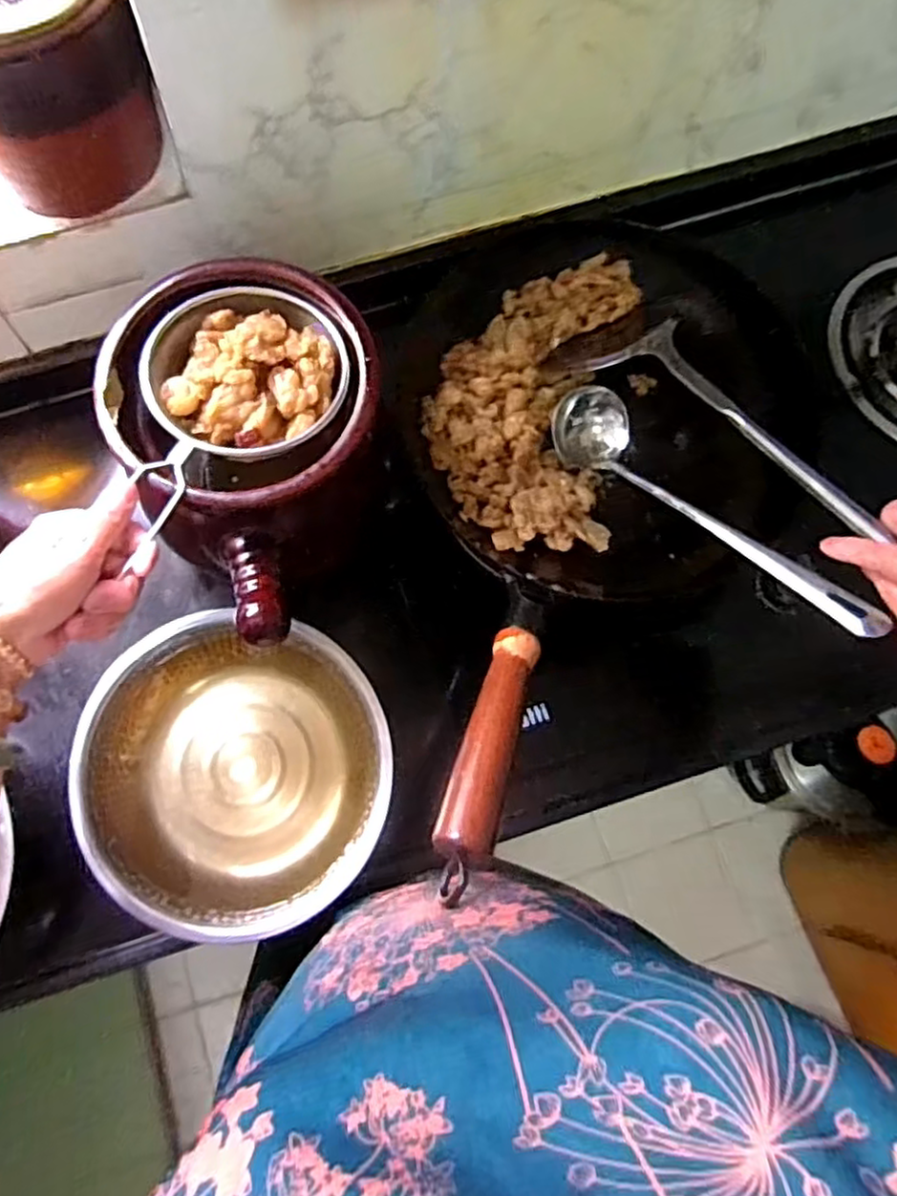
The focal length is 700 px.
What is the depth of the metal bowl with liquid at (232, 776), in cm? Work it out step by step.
Endpoints: (230, 608), (230, 944)
Real size ≈ 27.3 cm
Size in pixels = 944 − 608 = 336 px
Depth = focal length × real size ÷ size in pixels = 700 × 27.3 ÷ 336 = 56.9 cm
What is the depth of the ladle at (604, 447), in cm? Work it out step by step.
Endpoints: (569, 391), (873, 638)
Real size ≈ 30.3 cm
Size in pixels = √((873 − 569)² + (638 − 391)²) = 392 px
Depth = focal length × real size ÷ size in pixels = 700 × 30.3 ÷ 392 = 54.1 cm
